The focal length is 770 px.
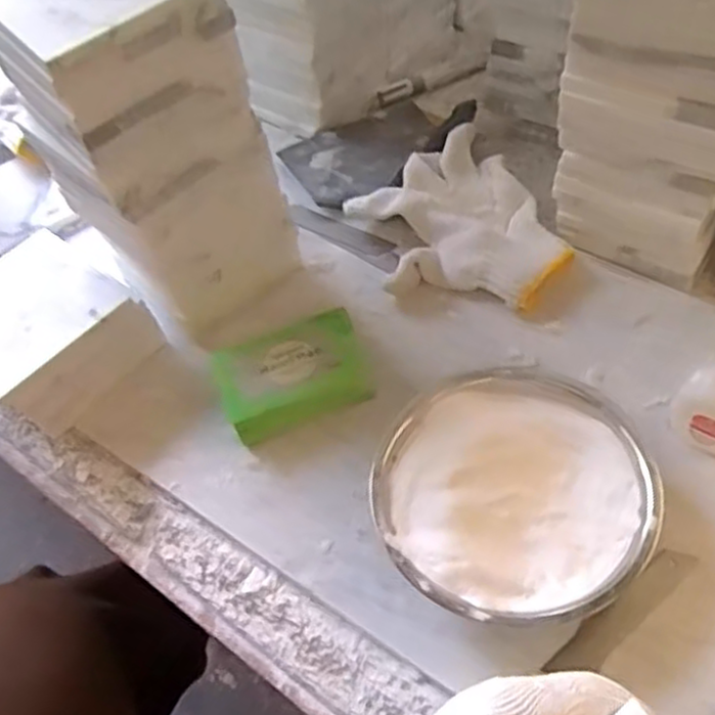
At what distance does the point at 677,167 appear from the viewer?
45.4cm

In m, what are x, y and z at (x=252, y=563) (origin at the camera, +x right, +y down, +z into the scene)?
(-0.062, 0.122, 0.454)

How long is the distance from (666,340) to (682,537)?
0.133 meters

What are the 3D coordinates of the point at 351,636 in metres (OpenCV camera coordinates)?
(-0.003, 0.155, 0.420)

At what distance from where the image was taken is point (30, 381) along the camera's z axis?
1.554 ft

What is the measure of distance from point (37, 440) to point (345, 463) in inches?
8.69

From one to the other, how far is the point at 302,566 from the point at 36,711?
180mm

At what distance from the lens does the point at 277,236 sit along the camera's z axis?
1.751 feet

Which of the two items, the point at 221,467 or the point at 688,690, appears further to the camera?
the point at 221,467

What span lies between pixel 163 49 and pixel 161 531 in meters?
0.278

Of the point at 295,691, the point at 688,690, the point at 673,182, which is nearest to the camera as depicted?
the point at 688,690

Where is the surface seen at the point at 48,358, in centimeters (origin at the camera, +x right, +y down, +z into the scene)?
(-19.0, 0.1, 47.9)

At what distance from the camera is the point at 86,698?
0.469 metres

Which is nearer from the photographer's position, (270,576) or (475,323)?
(270,576)

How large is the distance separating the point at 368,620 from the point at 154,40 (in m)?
0.326

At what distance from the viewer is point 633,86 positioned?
43.1cm

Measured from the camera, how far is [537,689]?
29.0 cm

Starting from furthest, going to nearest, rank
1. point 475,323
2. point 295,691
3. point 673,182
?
point 475,323, point 673,182, point 295,691

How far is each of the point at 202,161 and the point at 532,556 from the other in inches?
11.52

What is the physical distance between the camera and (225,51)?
1.396 feet

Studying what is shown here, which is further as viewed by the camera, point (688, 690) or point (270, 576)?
point (270, 576)

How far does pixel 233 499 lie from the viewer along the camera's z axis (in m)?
0.474

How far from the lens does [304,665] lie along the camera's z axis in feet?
1.377
